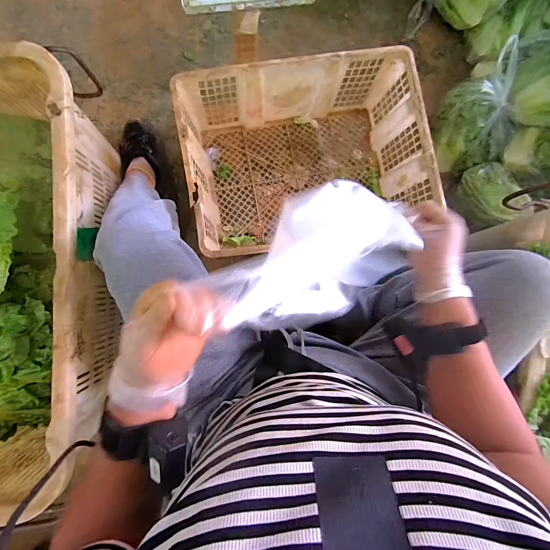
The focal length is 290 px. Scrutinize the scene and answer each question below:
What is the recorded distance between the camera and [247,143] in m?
0.683

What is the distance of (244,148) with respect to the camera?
68.3 cm

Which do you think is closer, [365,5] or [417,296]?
[417,296]

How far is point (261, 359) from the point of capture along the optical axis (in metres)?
0.449

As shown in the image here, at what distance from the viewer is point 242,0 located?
0.493 m

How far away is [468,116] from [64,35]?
1076 mm

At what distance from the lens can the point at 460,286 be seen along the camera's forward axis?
36.5 centimetres

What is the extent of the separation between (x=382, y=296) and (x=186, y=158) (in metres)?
0.432

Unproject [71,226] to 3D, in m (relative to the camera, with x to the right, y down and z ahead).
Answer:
(-0.296, -0.070, 0.412)

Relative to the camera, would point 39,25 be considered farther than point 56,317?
Yes

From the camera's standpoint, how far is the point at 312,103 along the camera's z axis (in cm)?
66.1

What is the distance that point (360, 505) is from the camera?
0.192 meters

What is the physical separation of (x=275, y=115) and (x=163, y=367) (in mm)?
644

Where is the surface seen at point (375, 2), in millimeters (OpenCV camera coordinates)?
(292, -797, 833)

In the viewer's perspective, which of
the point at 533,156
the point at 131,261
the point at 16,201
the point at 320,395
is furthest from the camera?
the point at 533,156

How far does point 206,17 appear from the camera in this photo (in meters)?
0.770

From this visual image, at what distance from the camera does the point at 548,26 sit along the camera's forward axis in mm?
697

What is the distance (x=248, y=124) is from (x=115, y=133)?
1.270 ft

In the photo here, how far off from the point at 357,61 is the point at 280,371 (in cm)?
60.4

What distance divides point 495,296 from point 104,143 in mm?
760

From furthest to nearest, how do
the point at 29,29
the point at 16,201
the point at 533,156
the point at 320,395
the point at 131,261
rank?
the point at 29,29
the point at 533,156
the point at 16,201
the point at 131,261
the point at 320,395

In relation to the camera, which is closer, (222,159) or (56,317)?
(56,317)

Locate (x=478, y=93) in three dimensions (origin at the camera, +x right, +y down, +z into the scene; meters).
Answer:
(0.472, -0.422, 0.681)
